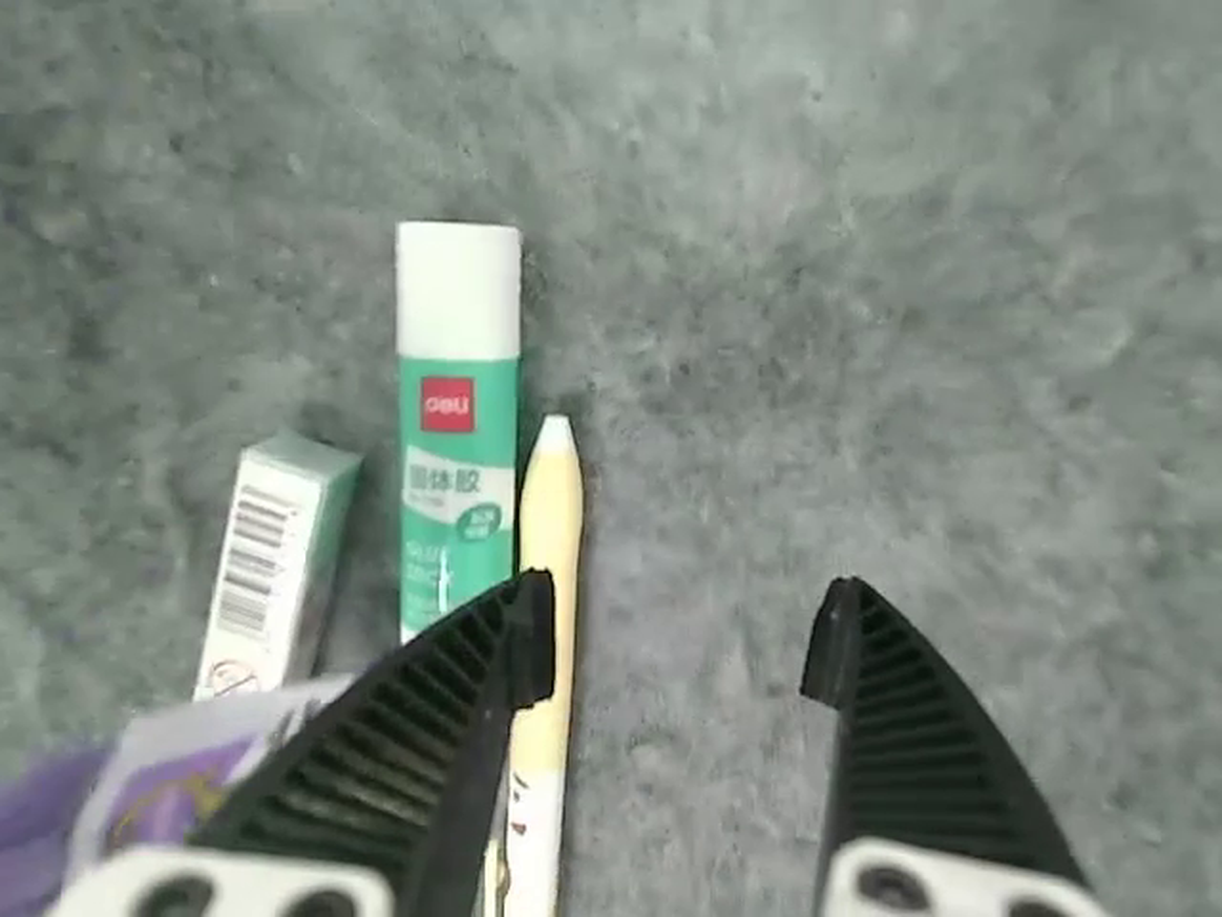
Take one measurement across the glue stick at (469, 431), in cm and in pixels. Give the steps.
Real size ≈ 1.9 cm
Endpoints: (401, 431), (516, 431)
Apparent size = 516 − 401 = 115 px
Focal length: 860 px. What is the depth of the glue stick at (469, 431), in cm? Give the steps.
Distance from the camera = focal length × real size / apparent size = 860 × 1.9 / 115 = 14.2 cm
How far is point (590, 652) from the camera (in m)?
0.166
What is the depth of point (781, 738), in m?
0.167
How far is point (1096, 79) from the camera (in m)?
0.142
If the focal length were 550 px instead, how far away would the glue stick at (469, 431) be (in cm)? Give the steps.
Distance from the camera = focal length × real size / apparent size = 550 × 1.9 / 115 = 9.1 cm
